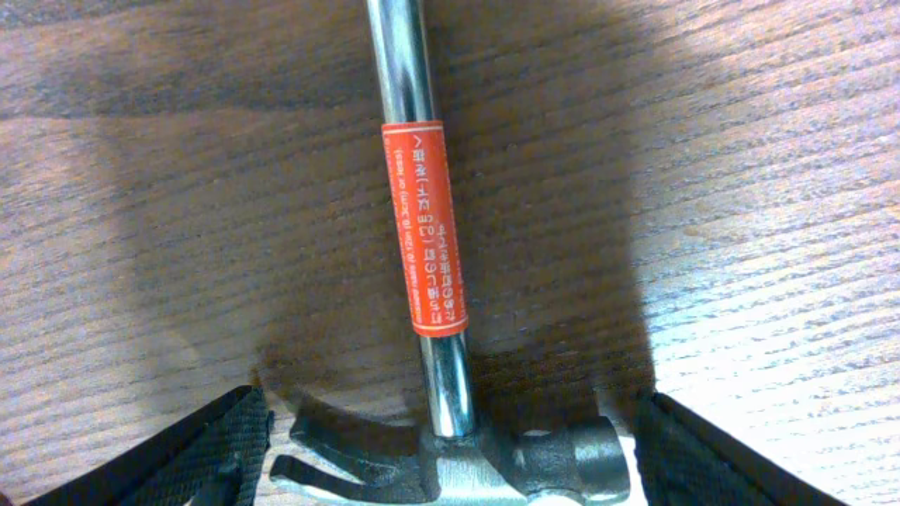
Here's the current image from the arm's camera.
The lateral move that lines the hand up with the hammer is 0.5 centimeters right.
